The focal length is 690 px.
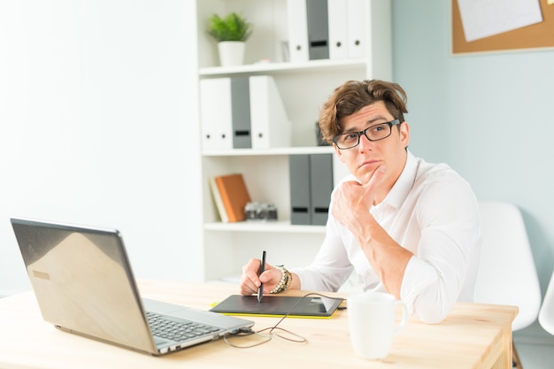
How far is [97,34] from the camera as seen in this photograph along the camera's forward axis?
3822 mm

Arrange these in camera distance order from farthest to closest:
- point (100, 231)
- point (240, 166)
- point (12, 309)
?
point (240, 166), point (12, 309), point (100, 231)

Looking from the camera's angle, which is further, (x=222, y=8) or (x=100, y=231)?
(x=222, y=8)

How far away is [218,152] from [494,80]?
1.24m

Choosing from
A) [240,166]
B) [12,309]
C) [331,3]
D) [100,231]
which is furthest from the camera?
[240,166]

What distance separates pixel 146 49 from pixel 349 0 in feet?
4.31

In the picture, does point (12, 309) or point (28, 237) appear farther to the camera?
point (12, 309)

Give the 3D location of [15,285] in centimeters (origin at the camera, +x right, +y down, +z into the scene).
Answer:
(-157, 61, 418)

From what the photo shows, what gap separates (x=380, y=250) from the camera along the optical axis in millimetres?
1598

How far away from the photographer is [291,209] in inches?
121

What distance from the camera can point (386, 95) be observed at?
74.5 inches

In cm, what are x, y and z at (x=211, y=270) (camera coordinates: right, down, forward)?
(-31, 40, 327)

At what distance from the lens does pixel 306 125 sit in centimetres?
324

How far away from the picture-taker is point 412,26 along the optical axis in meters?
3.07

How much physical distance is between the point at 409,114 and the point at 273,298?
162 cm

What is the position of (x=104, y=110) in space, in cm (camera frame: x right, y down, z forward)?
(-95, -41, 383)

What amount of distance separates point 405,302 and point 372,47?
1.57 metres

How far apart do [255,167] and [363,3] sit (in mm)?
973

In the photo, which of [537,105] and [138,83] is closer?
[537,105]

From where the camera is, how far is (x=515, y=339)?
302 cm

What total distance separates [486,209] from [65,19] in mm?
2506

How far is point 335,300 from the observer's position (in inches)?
64.1

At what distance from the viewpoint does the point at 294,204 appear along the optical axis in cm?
305
